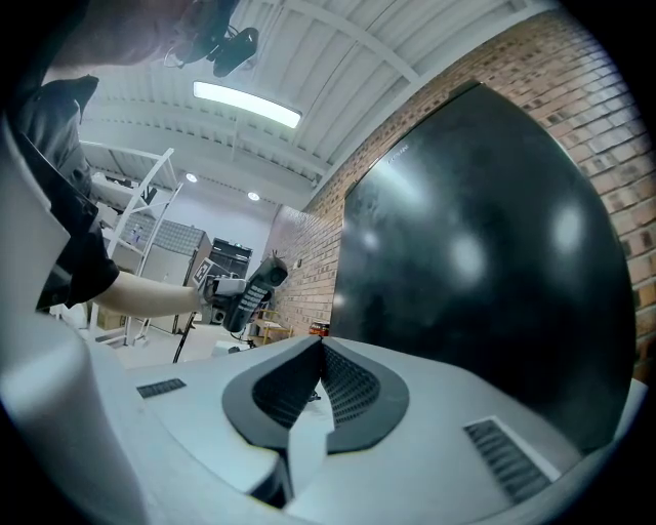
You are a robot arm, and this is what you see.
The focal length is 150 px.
Q1. Is it the spot at (311, 307) or the raised handset at (253, 291) that's farther from the camera?
A1. The spot at (311, 307).

Q2. Is it the spot at (432, 312) or the spot at (327, 287) that's farther from the camera?
A2. The spot at (327, 287).

Q3. Is it the spot at (385, 340) or the spot at (258, 134) that's farther from the camera?
A3. The spot at (258, 134).

Q4. Judging from the image, how far is the raised handset at (253, 291) from the spot at (297, 126) in cm?
A4. Approximately 208 cm.

Q5. What's the camera's distance to the spot at (302, 308) in cm?
A5. Approximately 135 cm.

Q6. What's the depth of the spot at (297, 126) in this frame in cm?
A6. Approximately 149 cm.

